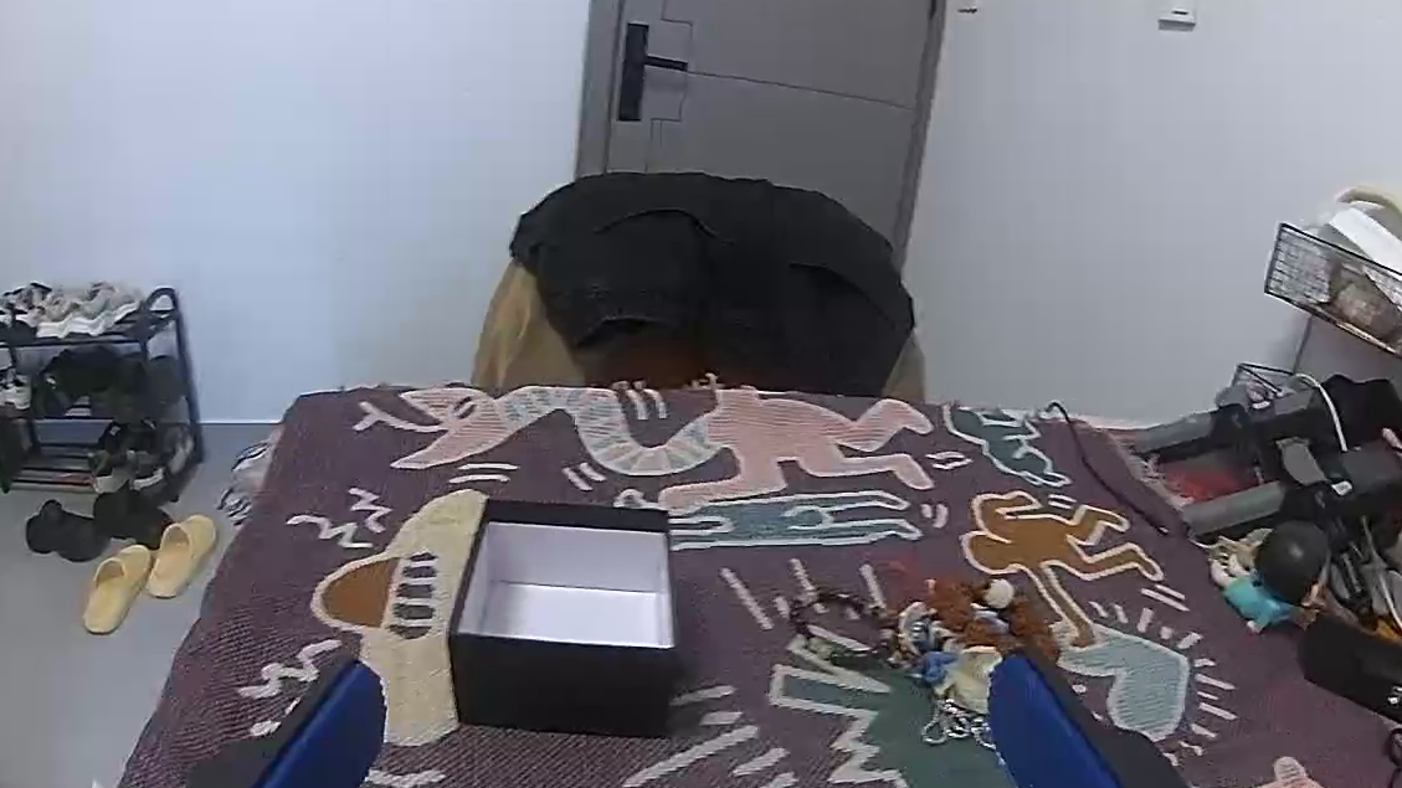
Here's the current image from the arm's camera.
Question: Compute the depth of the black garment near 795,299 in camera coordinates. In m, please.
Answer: Roughly 0.856m.

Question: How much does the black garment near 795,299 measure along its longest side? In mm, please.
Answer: Estimated 476mm.

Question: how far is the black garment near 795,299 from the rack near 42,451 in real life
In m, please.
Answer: roughly 2.094m

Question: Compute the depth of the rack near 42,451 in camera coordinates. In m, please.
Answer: It's roughly 1.587m from the lens.

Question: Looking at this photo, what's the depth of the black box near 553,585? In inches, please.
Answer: Looks like 17.5in.

